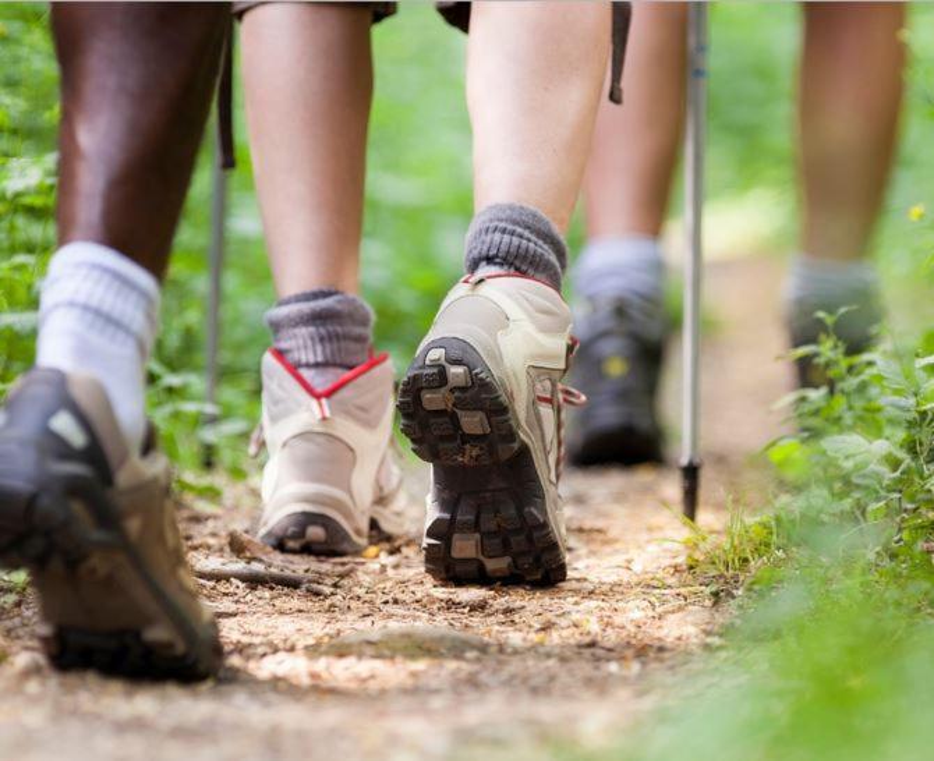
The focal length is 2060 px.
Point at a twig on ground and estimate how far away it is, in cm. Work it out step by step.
Location: (264, 577)
Edge pixels: (194, 567), (333, 588)
Apparent span = √((333 − 194)² + (588 − 567)²) = 141 px
True span ≈ 11.4 cm
Distance from the camera = focal length × true span ÷ apparent span = 2060 × 11.4 ÷ 141 = 166.6 cm
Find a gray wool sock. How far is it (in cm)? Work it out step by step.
Location: (322, 332)
Edge pixels: (266, 324), (371, 339)
Apparent span = √((371 − 266)² + (339 − 324)²) = 106 px
True span ≈ 9.4 cm
Distance from the camera = focal length × true span ÷ apparent span = 2060 × 9.4 ÷ 106 = 182.7 cm
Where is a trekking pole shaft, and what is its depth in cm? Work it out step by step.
Location: (215, 286)
Edge pixels: (209, 464), (218, 141)
Apparent span = √((218 − 209)² + (464 − 141)²) = 323 px
True span ≈ 38.8 cm
Distance from the camera = focal length × true span ÷ apparent span = 2060 × 38.8 ÷ 323 = 247.5 cm
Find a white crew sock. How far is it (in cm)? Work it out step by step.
Location: (101, 326)
Edge pixels: (75, 243), (137, 449)
Apparent span = √((137 − 75)² + (449 − 243)²) = 215 px
True span ≈ 13.8 cm
Distance from the camera = focal length × true span ÷ apparent span = 2060 × 13.8 ÷ 215 = 132.2 cm
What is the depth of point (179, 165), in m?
1.369
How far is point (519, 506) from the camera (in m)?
1.588
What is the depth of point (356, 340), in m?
1.840
